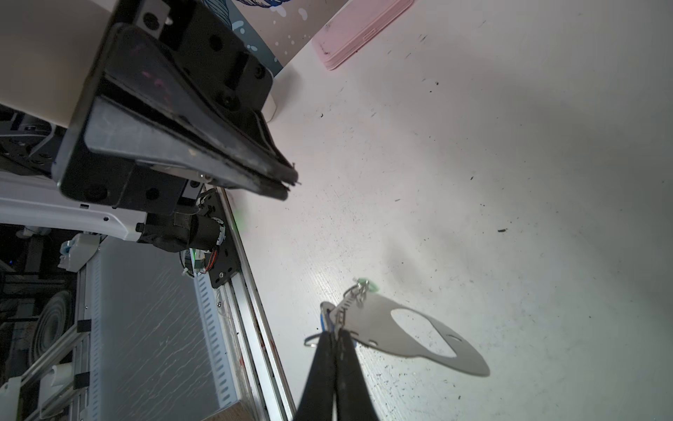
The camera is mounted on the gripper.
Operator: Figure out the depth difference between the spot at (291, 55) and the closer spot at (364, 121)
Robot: Approximately 0.204 m
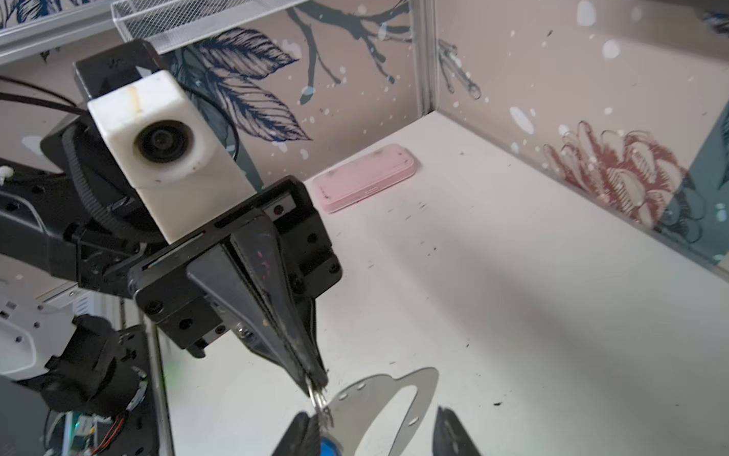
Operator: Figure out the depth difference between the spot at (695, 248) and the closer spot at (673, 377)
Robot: Approximately 0.112 m
